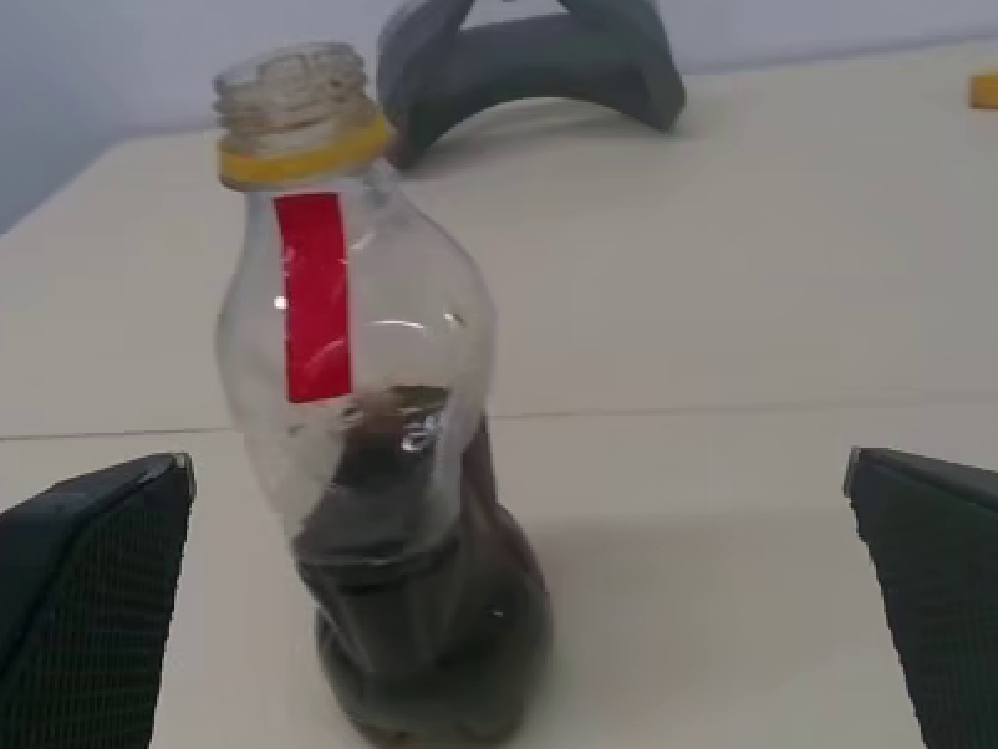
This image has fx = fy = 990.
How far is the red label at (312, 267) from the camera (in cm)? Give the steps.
Physical span ≈ 3.5 cm
Edges: (308, 195), (322, 399)
Apparent span = √((322 − 308)² + (399 − 195)²) = 204 px
Depth = focal length × physical span ÷ apparent span = 990 × 3.5 ÷ 204 = 17.0 cm
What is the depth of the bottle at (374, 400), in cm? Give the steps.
Physical span ≈ 4.8 cm
Edges: (237, 425), (490, 379)
Apparent span = √((490 − 237)² + (425 − 379)²) = 257 px
Depth = focal length × physical span ÷ apparent span = 990 × 4.8 ÷ 257 = 18.5 cm
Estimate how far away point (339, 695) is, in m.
0.22
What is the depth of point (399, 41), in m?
0.51
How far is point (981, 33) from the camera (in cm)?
57.9
